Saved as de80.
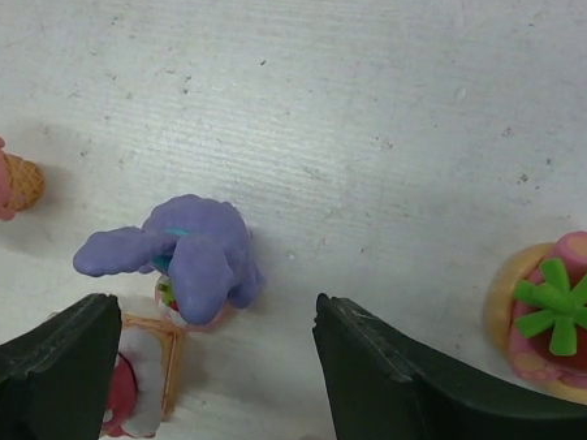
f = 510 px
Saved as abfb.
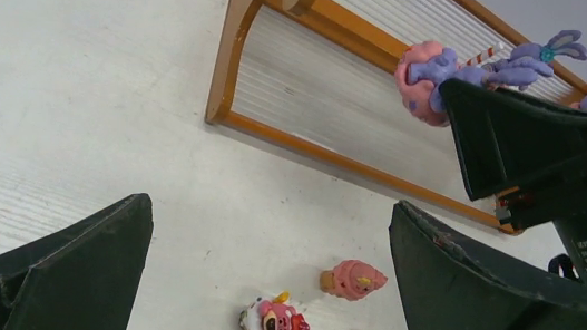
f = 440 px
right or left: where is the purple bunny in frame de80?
Left.
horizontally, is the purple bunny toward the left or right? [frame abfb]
Right.
